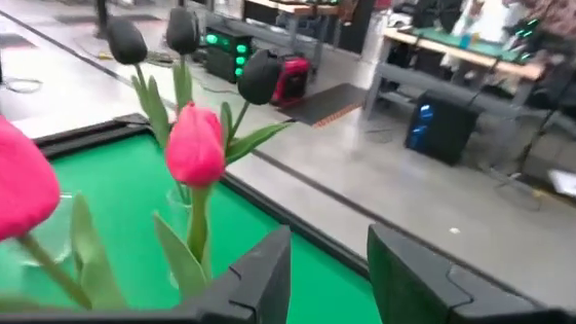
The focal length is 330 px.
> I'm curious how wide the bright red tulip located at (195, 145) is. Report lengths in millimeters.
30 mm
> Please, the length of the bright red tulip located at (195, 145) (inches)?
1.7 in
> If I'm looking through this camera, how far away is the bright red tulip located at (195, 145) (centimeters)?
17.3 cm
